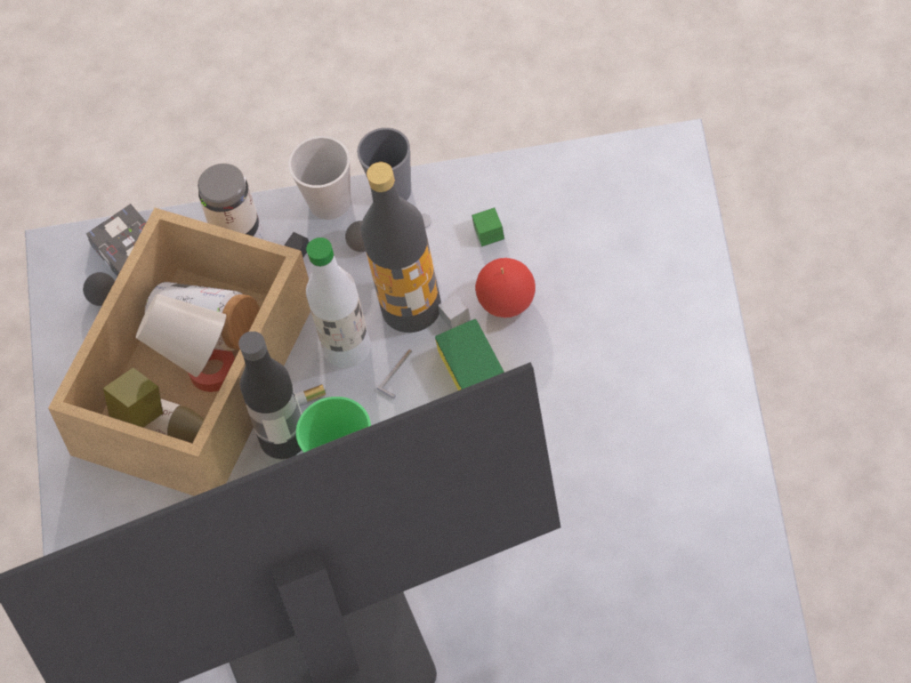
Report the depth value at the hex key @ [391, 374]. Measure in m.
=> 3.60 metres.
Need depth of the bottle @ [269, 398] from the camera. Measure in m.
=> 3.44 metres.
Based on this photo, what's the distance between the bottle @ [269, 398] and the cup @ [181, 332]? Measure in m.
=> 0.14 metres.
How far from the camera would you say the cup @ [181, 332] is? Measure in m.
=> 3.47 metres.
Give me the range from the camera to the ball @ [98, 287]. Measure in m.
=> 3.67 metres.
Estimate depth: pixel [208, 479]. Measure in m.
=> 3.49 metres.
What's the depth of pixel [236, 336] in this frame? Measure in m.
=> 3.56 metres.
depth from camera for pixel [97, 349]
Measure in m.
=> 3.54 metres.
